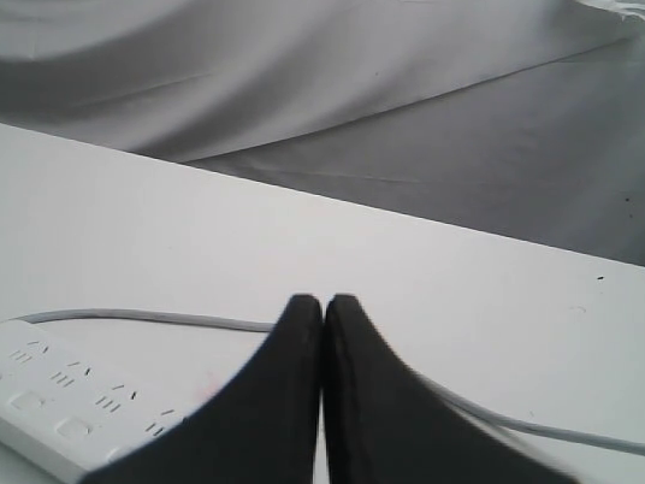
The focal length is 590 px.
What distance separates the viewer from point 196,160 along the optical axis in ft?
4.580

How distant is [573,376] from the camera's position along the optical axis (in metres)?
0.475

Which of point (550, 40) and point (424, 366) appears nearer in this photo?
point (424, 366)

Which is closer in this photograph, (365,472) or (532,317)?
(365,472)

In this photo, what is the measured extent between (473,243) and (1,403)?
486 mm

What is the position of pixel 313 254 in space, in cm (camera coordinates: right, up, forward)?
(-1.0, -1.3, 62.7)

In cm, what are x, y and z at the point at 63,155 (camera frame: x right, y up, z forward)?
(-37.5, 12.5, 85.2)

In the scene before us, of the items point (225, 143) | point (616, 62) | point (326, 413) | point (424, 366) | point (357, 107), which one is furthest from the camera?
point (225, 143)

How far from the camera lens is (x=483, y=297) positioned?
0.571m

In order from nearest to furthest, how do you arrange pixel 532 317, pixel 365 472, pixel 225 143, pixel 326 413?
pixel 365 472, pixel 326 413, pixel 532 317, pixel 225 143

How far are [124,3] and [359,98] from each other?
1.847 ft

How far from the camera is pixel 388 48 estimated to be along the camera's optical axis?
1.146 metres

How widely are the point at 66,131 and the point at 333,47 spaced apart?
0.721 meters

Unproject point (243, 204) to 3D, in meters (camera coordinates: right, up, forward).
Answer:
(-0.098, 0.047, 0.735)

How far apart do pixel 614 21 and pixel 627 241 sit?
0.415 meters

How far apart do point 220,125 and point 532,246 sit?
846 millimetres

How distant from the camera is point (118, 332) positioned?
486mm

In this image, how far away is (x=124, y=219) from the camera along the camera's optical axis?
0.675m

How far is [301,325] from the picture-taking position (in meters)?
0.101

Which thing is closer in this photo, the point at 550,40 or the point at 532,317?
the point at 532,317

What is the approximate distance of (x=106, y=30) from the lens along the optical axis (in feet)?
4.284

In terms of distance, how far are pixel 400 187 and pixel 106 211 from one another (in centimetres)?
72.0

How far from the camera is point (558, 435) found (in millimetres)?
418
